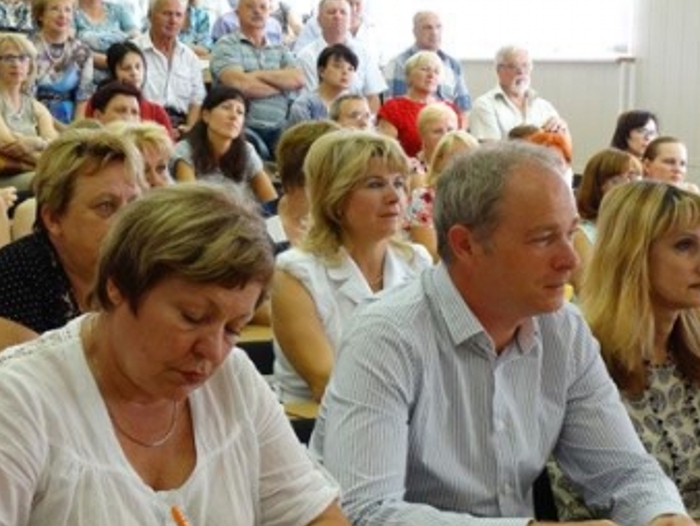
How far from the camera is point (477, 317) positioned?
8.47 feet

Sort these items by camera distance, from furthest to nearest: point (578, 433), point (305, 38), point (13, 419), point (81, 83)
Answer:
point (305, 38) → point (81, 83) → point (578, 433) → point (13, 419)

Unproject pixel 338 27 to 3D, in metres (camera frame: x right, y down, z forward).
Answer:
(-0.07, -1.50, 10.30)

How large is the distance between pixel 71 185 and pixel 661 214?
1180mm

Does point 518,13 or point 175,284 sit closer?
point 175,284

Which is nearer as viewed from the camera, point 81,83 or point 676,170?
point 676,170

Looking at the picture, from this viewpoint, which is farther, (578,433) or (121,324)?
(578,433)

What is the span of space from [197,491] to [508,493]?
630 millimetres

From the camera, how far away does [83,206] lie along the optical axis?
3.29 m

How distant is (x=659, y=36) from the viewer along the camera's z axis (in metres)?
11.2

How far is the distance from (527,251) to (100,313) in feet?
2.29

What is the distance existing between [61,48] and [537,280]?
686 cm

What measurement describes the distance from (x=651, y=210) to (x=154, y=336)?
1.35 meters

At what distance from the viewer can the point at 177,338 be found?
2.05 meters

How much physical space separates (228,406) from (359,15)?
31.3 ft

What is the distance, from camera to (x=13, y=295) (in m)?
3.35

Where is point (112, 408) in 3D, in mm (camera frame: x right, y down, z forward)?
(-308, 189, 2147)

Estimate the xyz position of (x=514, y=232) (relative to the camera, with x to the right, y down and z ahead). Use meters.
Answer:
(0.26, -0.05, 2.51)

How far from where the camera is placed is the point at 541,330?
2672 millimetres

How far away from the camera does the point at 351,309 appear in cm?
394

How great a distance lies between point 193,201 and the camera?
2.09m

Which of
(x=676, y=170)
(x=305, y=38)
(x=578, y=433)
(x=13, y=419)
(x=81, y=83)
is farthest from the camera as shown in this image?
(x=305, y=38)

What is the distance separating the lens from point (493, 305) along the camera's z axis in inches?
101
